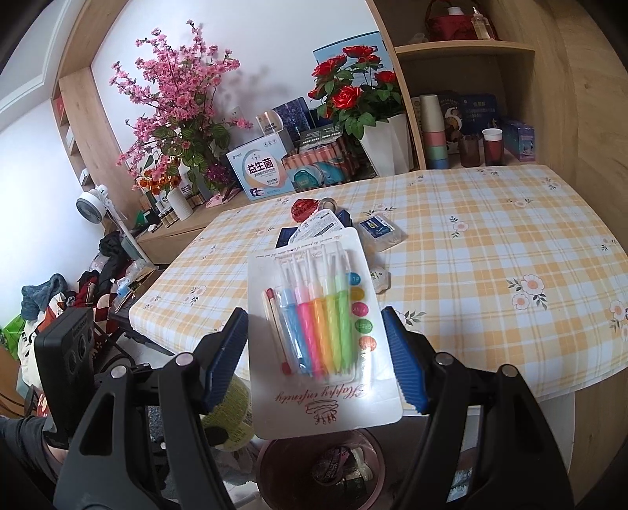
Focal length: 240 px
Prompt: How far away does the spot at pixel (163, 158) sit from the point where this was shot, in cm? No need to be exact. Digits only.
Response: 84

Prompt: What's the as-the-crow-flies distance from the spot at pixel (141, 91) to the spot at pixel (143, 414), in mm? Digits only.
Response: 1237

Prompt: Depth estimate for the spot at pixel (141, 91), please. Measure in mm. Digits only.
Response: 695

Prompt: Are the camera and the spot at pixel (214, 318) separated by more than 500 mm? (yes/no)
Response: No

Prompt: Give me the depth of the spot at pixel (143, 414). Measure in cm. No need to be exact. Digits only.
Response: 5

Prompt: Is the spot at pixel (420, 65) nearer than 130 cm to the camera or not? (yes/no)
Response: Yes

